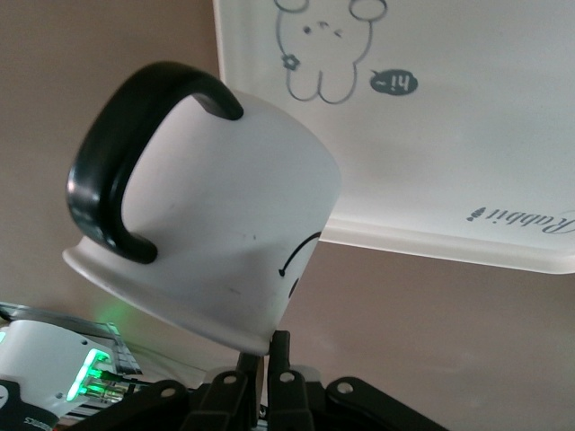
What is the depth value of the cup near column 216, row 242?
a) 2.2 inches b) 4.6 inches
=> b
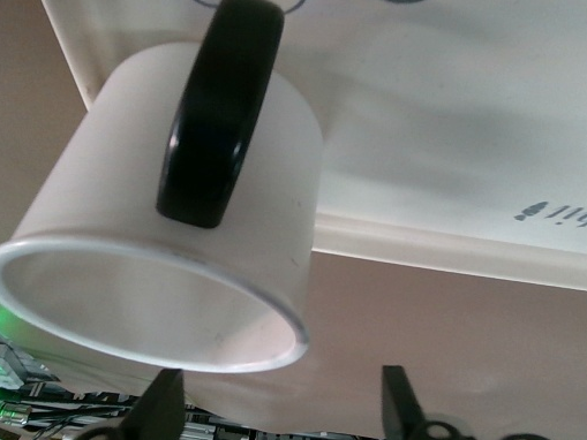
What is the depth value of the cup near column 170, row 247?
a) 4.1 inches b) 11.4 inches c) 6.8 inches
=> a
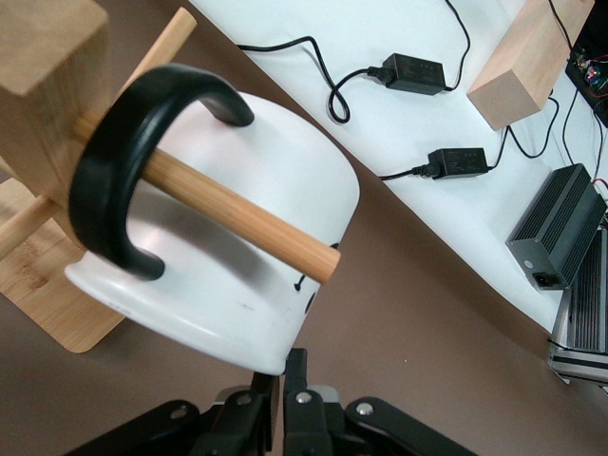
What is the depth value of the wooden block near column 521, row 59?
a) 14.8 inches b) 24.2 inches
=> b
